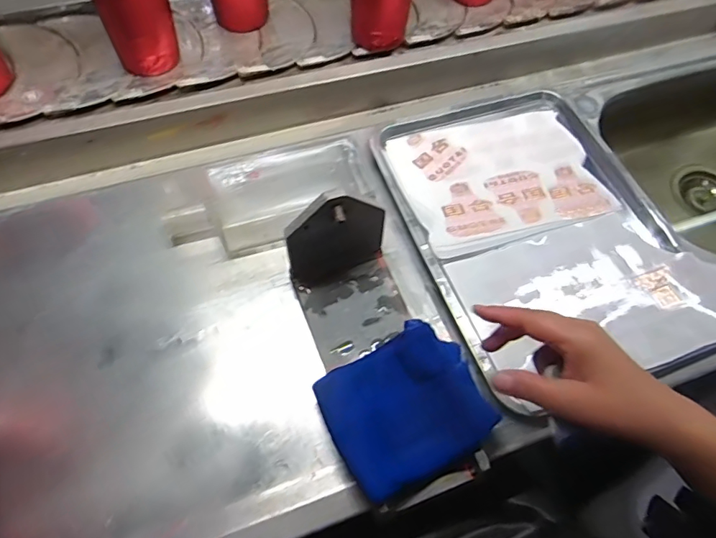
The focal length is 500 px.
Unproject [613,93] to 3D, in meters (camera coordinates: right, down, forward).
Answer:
(0.361, -0.247, 0.695)

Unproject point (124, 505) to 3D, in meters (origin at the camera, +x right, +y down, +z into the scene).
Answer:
(-0.193, 0.196, 0.420)

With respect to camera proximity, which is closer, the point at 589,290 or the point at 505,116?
the point at 589,290

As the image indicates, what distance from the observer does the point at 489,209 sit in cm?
58.1

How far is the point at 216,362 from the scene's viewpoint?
48.7 centimetres

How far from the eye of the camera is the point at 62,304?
20.03 inches

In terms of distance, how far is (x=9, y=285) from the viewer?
0.52 metres

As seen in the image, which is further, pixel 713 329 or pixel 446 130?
pixel 446 130

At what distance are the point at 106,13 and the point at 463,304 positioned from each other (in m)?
0.51

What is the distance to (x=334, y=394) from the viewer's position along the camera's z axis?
0.43m

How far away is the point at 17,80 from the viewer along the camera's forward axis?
1.999 ft

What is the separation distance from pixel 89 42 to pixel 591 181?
663mm

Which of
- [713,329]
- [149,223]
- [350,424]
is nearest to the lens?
[350,424]

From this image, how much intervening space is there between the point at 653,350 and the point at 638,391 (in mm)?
175

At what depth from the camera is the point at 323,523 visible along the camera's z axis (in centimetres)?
42.0

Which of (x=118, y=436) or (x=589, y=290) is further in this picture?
(x=589, y=290)

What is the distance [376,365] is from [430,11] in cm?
52.7

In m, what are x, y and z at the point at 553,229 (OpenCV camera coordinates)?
(0.225, -0.045, 0.571)

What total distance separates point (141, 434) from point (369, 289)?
0.821ft

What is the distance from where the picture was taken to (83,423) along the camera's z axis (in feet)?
1.49

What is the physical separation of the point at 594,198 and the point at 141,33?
57.1cm

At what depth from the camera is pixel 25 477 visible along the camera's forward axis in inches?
16.88

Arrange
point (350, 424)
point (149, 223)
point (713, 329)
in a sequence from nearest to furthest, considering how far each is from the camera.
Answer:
1. point (350, 424)
2. point (713, 329)
3. point (149, 223)
